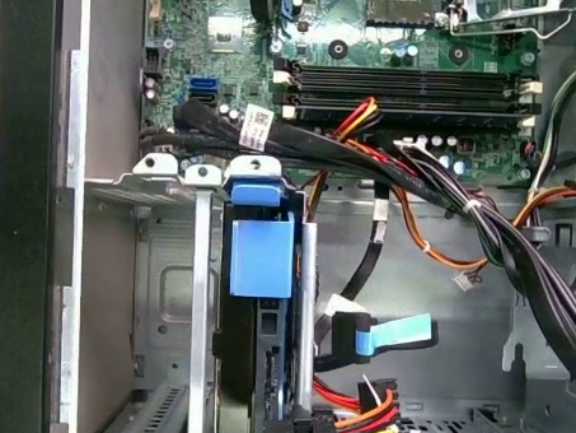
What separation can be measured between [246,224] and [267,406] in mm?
65

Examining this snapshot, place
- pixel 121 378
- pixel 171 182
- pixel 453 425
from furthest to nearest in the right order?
pixel 453 425, pixel 121 378, pixel 171 182

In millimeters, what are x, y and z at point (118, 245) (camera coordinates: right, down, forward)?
(-96, 16, 282)

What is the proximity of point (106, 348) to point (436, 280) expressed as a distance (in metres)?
0.208

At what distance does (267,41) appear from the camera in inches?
12.45

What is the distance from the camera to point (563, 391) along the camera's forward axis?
0.907ft

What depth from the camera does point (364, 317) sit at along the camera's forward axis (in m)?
0.146

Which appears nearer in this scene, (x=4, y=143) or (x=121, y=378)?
(x=4, y=143)

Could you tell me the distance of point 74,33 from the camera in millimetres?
162

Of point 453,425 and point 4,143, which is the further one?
point 453,425

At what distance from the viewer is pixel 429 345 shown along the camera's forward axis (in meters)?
0.159

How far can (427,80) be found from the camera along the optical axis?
313mm

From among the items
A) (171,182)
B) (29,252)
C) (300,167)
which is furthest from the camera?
(300,167)

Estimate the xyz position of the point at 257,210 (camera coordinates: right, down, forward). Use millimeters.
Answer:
(-11, -2, 179)

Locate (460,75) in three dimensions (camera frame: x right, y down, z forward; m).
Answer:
(0.105, -0.085, 0.314)

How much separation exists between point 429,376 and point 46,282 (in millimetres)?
258

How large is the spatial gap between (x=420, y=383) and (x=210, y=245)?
21.5 cm

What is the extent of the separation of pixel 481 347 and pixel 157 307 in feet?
0.699

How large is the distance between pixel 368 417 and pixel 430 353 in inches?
6.33

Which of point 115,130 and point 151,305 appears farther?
point 151,305

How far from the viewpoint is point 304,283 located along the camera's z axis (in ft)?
0.599

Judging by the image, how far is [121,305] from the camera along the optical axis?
285 millimetres

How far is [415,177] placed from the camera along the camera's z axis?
0.260 m
